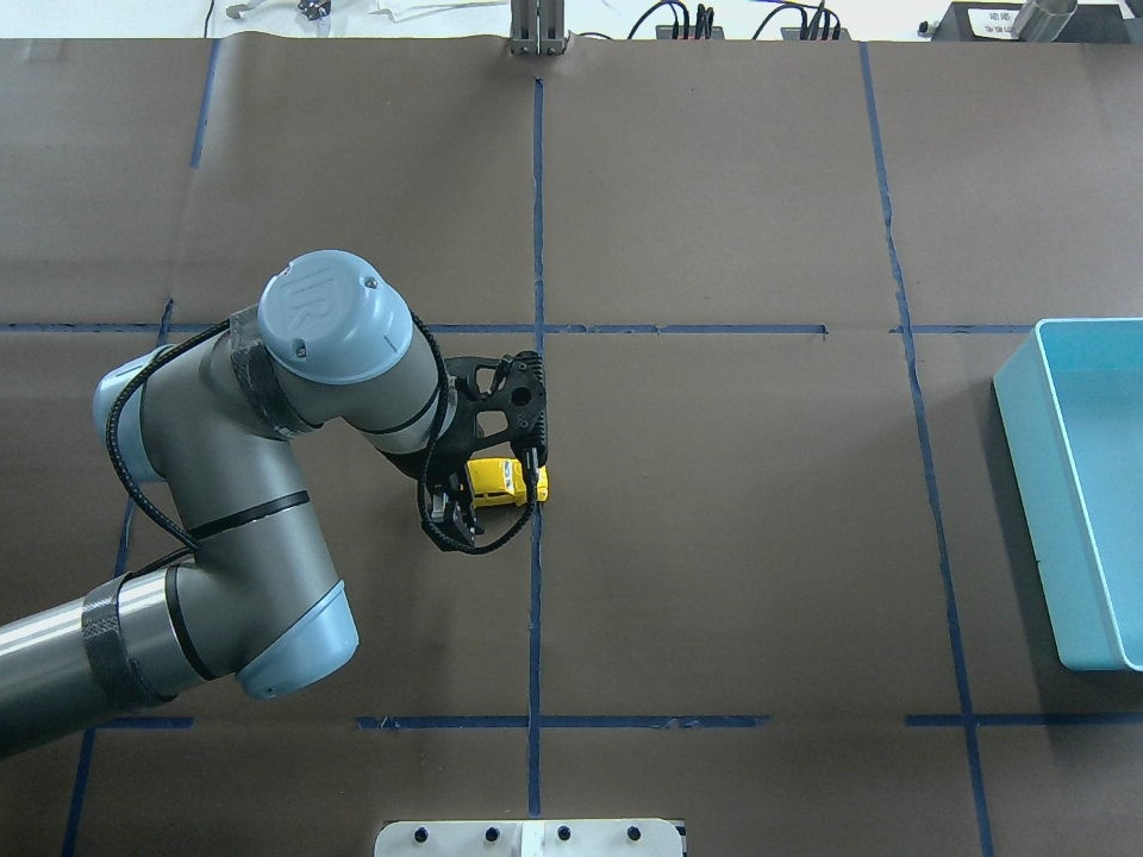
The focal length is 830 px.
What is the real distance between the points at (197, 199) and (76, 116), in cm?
19.9
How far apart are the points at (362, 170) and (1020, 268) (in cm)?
75.8
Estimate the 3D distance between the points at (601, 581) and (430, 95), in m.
0.623
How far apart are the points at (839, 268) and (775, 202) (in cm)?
10.7
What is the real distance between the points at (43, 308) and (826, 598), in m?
0.869
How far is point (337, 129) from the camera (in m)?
0.986
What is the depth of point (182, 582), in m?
0.489
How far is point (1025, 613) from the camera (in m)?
0.793
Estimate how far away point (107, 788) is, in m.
0.733
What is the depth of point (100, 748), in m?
0.742
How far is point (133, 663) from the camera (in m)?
0.473
